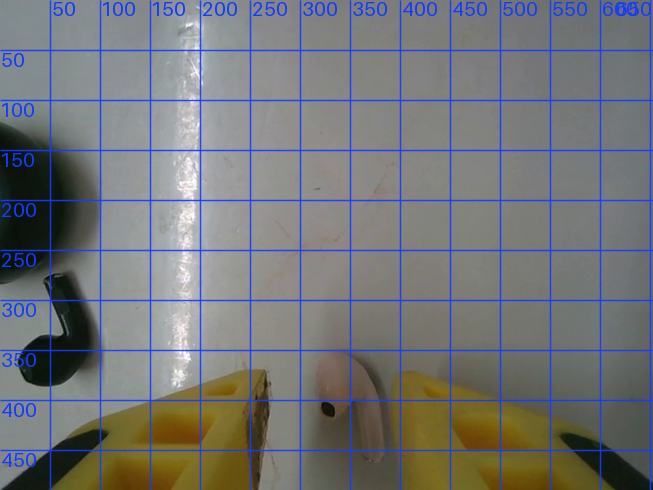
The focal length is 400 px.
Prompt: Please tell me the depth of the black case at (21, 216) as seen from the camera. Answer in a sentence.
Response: The depth of the black case at (21, 216) is 110 mm.

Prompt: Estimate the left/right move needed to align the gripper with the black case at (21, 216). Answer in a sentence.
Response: The side-to-side move that centers the gripper on the black case at (21, 216) is 86 mm left.

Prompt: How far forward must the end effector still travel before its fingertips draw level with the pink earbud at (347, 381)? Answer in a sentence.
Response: The axial distance from the jaws to the pink earbud at (347, 381) is 10 mm.

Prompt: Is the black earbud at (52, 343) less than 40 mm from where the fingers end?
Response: no

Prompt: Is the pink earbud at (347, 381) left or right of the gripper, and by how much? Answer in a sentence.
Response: With respect to the gripper tips, the lateral displacement of the pink earbud at (347, 381) is 5 mm right.

